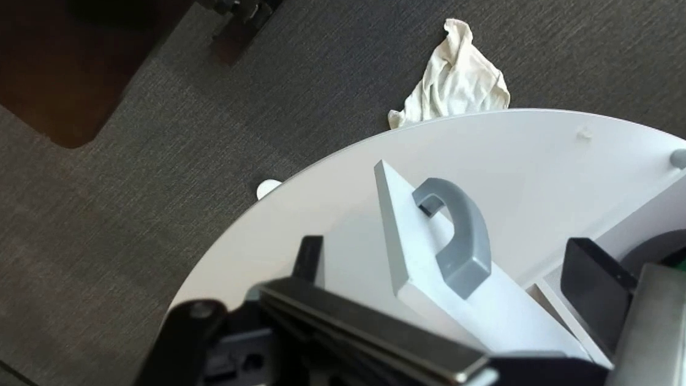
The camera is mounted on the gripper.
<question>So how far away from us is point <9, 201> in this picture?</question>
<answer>131.8cm</answer>
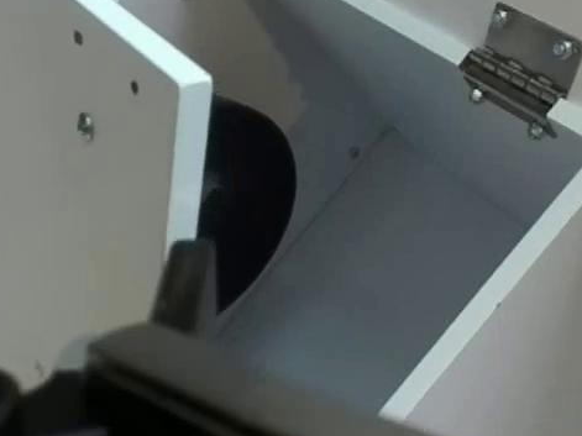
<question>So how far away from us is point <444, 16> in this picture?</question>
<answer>39.2cm</answer>
